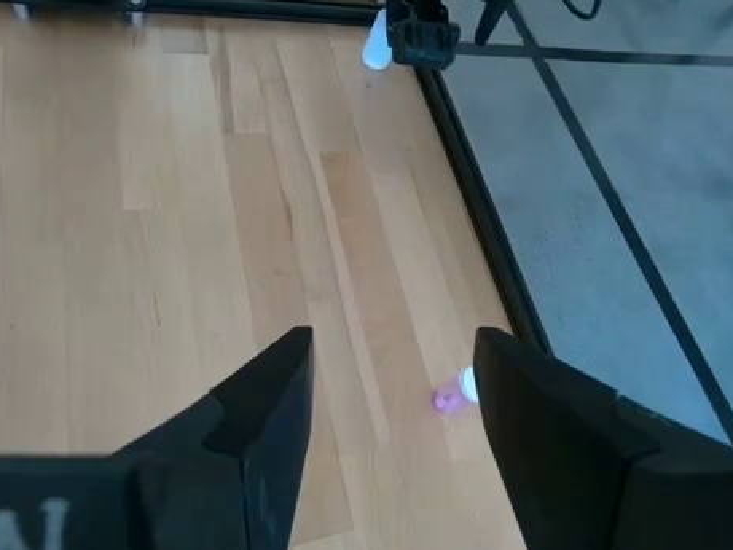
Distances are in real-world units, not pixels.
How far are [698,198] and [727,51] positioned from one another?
3.980 feet

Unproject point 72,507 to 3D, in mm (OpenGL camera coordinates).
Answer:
(-20, -16, -33)

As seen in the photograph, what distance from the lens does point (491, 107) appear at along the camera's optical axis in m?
1.993

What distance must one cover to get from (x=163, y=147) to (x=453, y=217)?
0.972 ft

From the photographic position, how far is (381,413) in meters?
0.425

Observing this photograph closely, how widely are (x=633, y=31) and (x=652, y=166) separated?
897 mm

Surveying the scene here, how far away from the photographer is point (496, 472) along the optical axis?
434 millimetres

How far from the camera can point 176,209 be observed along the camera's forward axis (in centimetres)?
44.7

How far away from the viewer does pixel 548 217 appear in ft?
5.990

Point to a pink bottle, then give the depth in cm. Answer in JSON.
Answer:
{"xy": [446, 402], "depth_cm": 43.8}

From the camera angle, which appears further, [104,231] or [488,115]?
[488,115]

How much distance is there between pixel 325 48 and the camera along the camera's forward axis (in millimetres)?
594

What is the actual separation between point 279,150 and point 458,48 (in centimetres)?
182.4

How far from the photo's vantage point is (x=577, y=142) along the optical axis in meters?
2.055

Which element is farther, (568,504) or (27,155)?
(27,155)

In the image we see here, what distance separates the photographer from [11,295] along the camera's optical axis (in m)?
0.373

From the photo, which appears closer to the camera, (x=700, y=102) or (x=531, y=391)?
(x=531, y=391)

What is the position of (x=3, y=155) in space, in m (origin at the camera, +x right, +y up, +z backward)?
(-0.312, 0.103, -0.417)
